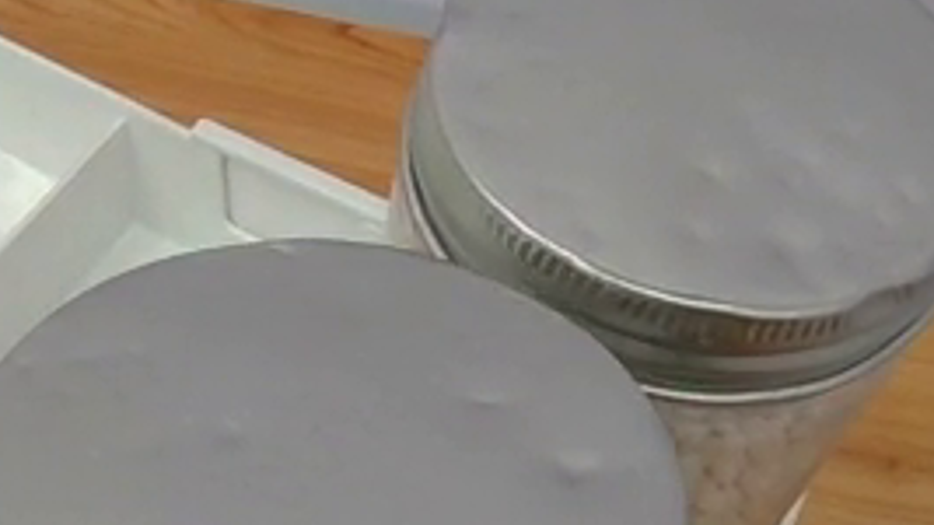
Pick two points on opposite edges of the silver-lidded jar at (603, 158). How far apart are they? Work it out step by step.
Actual span ≈ 5.4 cm
Opposite edges: (439, 36), (886, 367)
Apparent span = √((886 - 439)² + (367 - 36)²) = 556 px
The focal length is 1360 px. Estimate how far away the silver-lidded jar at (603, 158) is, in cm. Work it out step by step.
Depth = focal length × actual span / apparent span = 1360 × 5.4 / 556 = 13.2 cm
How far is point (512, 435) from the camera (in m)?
0.101
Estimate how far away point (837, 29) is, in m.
0.136
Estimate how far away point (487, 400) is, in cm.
10.3
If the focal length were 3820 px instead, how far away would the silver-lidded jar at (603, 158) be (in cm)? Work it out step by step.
Depth = focal length × actual span / apparent span = 3820 × 5.4 / 556 = 37.1 cm
